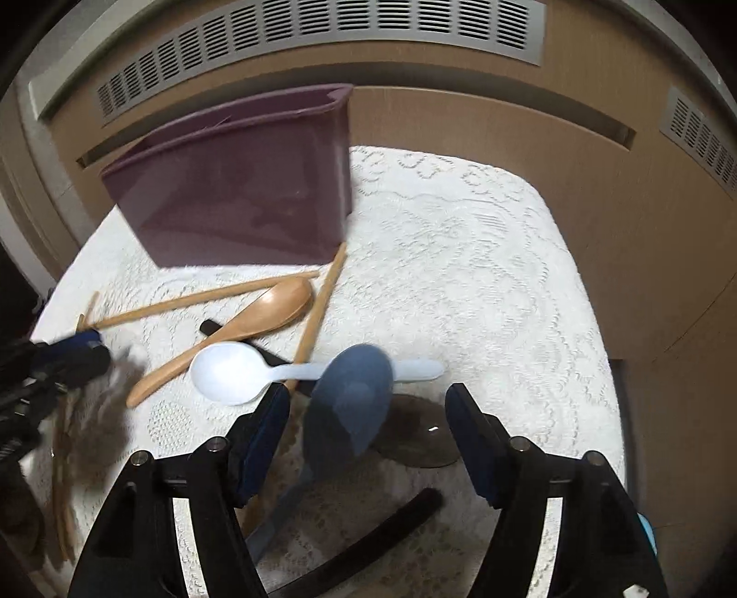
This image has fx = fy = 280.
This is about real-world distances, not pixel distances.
The distance of the spot at x=400, y=365 from the spot at x=495, y=337 is about 0.059 metres.
In the real scene, the spot at x=482, y=416 and the spot at x=466, y=222 are separated by 0.173 metres, point to point.
Comparing how far the spot at x=482, y=416 and the spot at x=495, y=232 are from the camera, the nearer is the spot at x=482, y=416.
